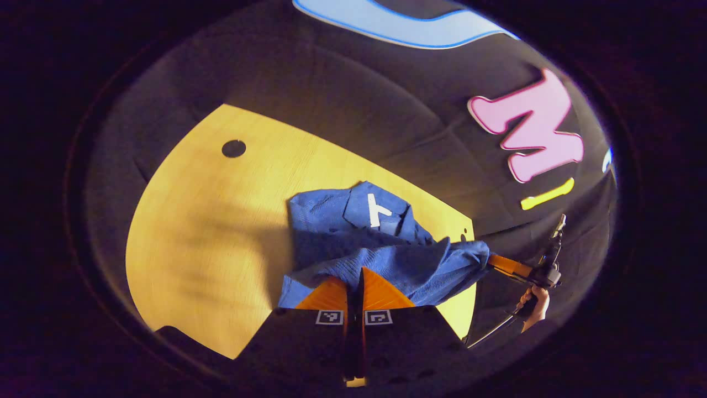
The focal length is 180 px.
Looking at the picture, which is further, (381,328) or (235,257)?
(235,257)

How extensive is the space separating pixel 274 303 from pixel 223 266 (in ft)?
0.41

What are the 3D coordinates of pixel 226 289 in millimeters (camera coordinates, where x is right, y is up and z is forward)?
(-232, -178, 225)

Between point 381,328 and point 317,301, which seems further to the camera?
point 317,301

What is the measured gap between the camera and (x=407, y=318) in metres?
0.07

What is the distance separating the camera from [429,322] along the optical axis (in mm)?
60

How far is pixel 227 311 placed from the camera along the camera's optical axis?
204mm

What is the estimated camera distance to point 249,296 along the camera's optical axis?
243mm

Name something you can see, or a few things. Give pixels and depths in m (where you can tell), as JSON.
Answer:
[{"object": "yellow wooden table", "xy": [210, 232]}, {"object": "white label", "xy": [376, 210], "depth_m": 0.432}, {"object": "blue garment", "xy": [353, 237], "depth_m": 0.369}]

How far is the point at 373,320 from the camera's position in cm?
6.7

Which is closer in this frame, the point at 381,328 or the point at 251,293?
the point at 381,328

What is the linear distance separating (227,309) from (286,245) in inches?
7.94

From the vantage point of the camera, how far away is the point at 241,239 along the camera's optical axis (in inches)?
11.28

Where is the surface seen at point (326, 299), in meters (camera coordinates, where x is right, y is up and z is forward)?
(-0.017, -0.068, 0.095)

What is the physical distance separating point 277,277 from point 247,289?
67 mm

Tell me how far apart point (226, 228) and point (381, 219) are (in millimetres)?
352

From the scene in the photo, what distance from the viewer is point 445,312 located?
1.432 ft

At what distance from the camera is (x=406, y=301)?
3.50 inches
